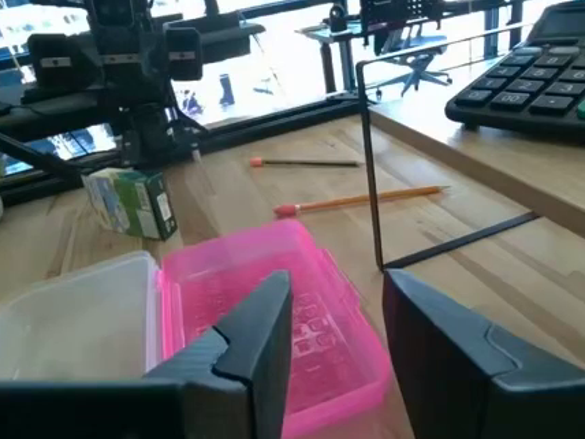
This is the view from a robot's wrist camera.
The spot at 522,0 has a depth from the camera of 2714 mm.
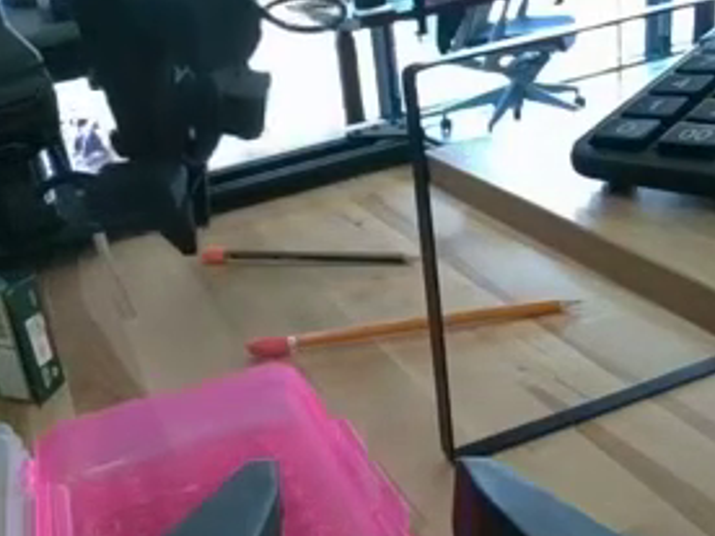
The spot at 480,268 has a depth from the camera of 578 mm.
